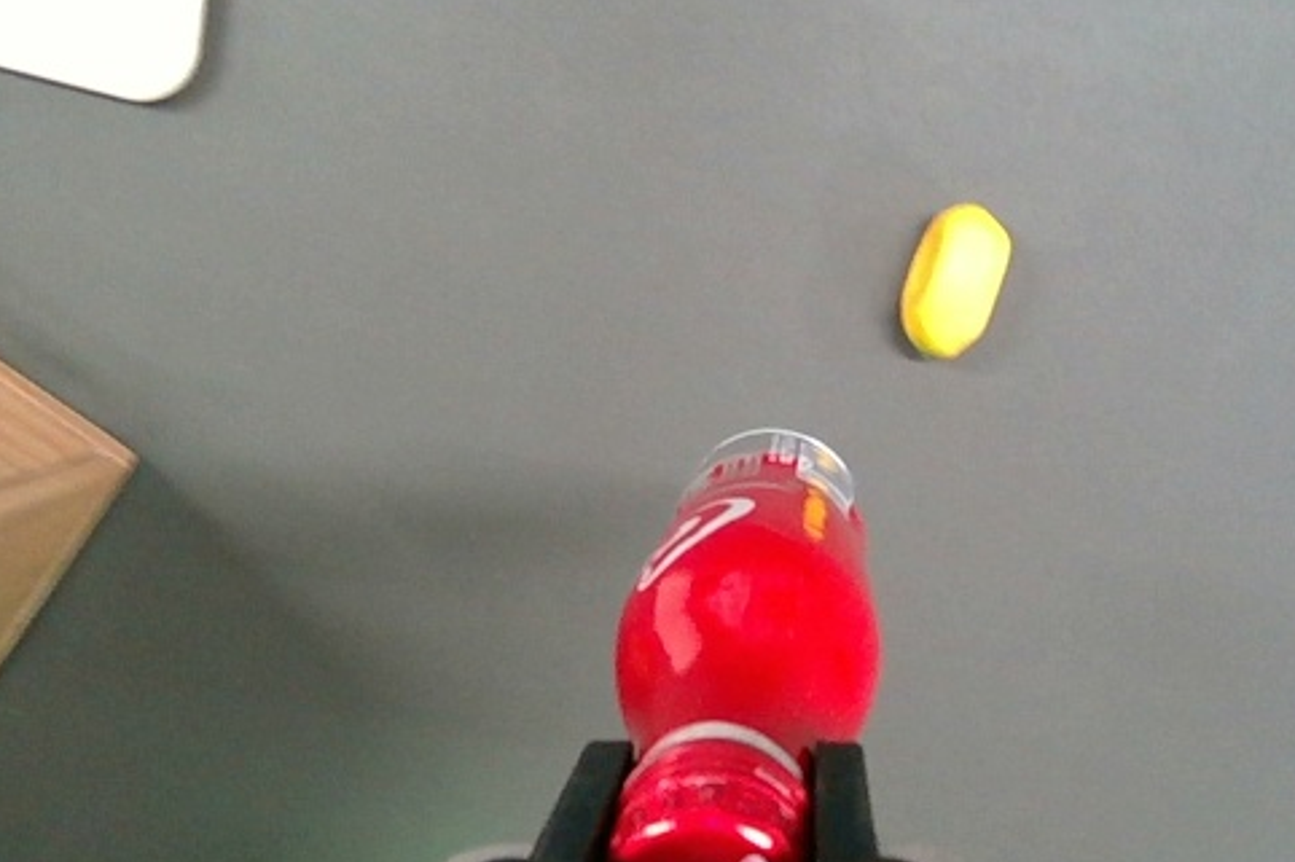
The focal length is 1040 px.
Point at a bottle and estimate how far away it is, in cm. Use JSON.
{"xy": [745, 632], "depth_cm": 17.3}
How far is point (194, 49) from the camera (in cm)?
55.7
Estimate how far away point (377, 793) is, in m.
0.657
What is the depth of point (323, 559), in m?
0.623
